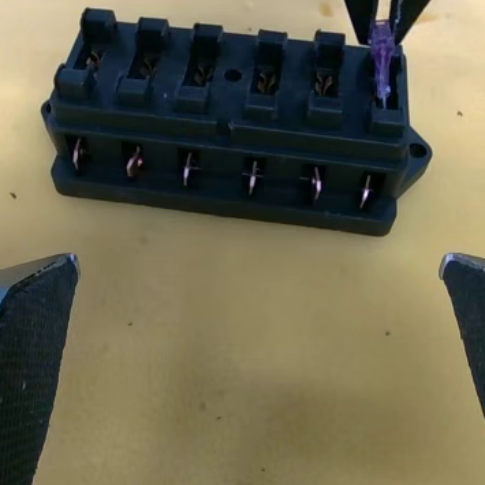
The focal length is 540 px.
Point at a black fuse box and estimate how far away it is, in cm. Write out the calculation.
Location: (268, 127)
Edges: (53, 95), (425, 143)
Span in the image = sqrt((425 - 53)^2 + (143 - 95)^2) = 375 px
Physical span ≈ 10.2 cm
Depth = focal length * physical span / span in the image = 540 * 10.2 / 375 = 14.7 cm
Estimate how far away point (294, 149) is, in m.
0.137
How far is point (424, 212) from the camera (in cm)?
15.0
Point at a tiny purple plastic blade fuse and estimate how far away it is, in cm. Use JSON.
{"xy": [380, 33], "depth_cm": 13.9}
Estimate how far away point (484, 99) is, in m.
0.170
